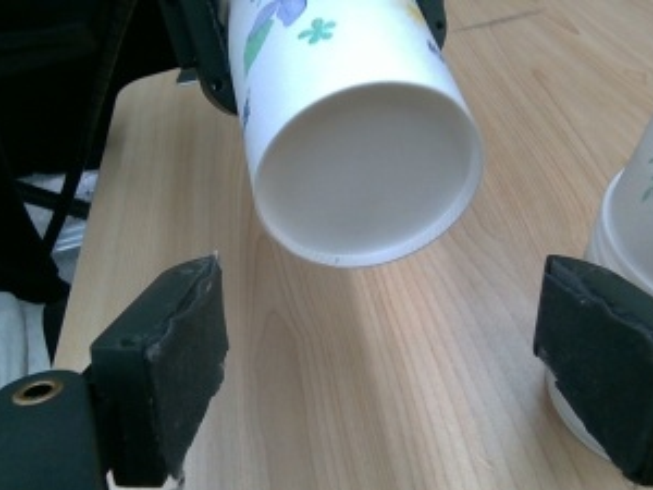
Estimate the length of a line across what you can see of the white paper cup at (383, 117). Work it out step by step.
Real span: about 4.7 cm
Endpoints: (246, 142), (465, 103)
Span in the image = sqrt((465 - 246)^2 + (142 - 103)^2) = 222 px
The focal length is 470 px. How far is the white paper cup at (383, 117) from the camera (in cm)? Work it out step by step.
Depth = focal length * real span / span in the image = 470 * 4.7 / 222 = 10.0 cm
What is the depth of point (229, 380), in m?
0.236
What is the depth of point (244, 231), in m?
0.301
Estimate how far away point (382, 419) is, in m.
0.210
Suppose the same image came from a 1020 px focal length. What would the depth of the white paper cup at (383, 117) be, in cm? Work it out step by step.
Depth = focal length * real span / span in the image = 1020 * 4.7 / 222 = 21.6 cm
